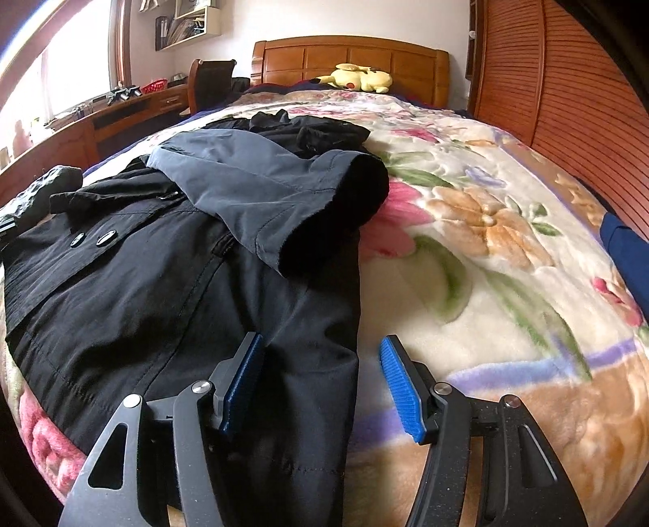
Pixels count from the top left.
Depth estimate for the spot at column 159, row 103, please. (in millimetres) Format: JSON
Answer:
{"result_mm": 1092}
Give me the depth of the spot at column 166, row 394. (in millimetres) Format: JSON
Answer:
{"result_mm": 87}
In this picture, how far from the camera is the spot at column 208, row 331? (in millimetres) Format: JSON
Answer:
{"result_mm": 113}
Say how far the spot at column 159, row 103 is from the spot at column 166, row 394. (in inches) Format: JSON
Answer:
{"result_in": 72.4}
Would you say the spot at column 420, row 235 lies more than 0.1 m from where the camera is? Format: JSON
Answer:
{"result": true}
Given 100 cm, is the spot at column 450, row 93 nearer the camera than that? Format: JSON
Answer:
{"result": false}
